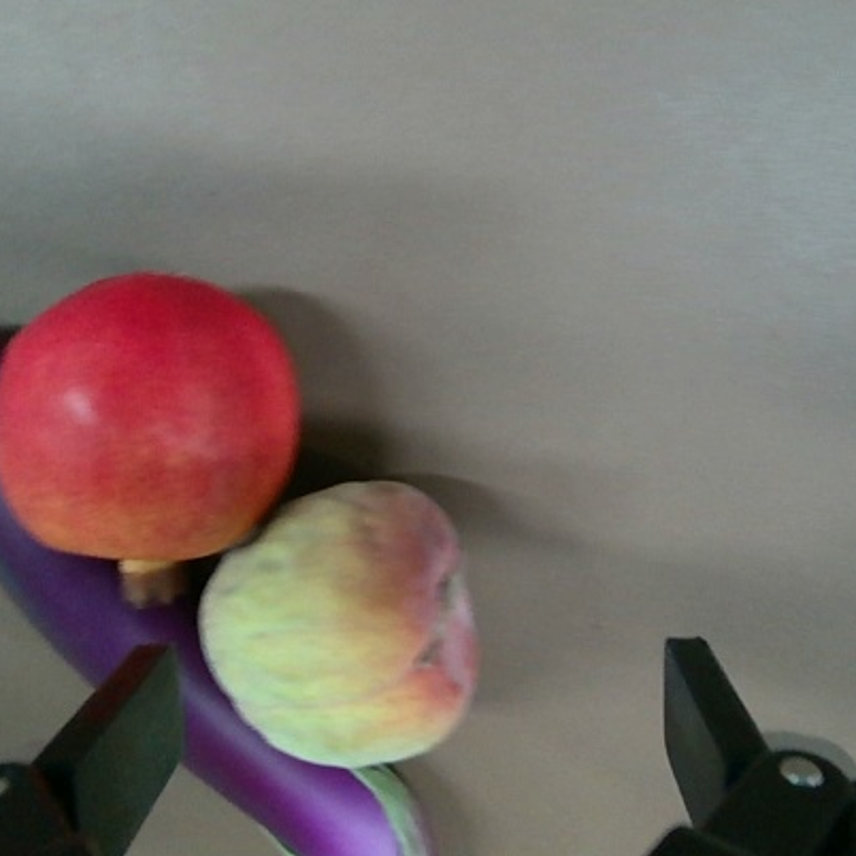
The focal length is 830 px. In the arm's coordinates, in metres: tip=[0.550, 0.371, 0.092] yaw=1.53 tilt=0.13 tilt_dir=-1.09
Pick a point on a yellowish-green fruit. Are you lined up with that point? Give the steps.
Yellowish-green fruit: at (341, 620)
Where the gripper would land: (461, 539)
Error right in the image ≈ -0.025 m
Error up in the image ≈ -0.008 m
Image right, in the arm's axes = (cos(yaw), sin(yaw)) = (cos(1.53), sin(1.53)) = (0.041, 0.999)
Image up, in the arm's axes = (-sin(yaw), cos(yaw)) = (-0.999, 0.041)
Move = error right * image right + error up * image up = -0.025 * (0.041, 0.999) + (-0.008) * (-0.999, 0.041) = (0.007, -0.025) m
Goal = tip + move = (0.550, 0.371) + (0.007, -0.025) = (0.557, 0.346) m
Distance to move = sqrt(0.007^2 + (-0.025)^2) = 0.026 m
Lined up (within 0.02 m)? 0.026 >= 0.02, so no
